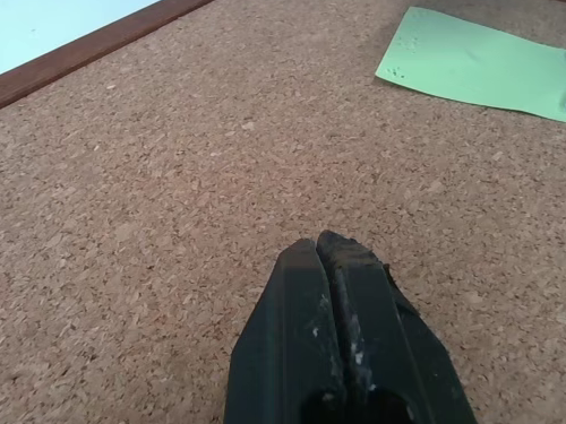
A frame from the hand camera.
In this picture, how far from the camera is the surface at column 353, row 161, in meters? 0.131 meters, roughly.
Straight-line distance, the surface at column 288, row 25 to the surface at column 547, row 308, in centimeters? 15.2 centimeters or so.
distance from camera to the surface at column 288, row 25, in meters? Its depth is about 0.193 meters.
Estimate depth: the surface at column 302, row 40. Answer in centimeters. 18.3 centimeters or so.
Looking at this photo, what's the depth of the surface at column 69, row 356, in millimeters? 93 millimeters.
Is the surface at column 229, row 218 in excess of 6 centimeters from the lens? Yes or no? yes
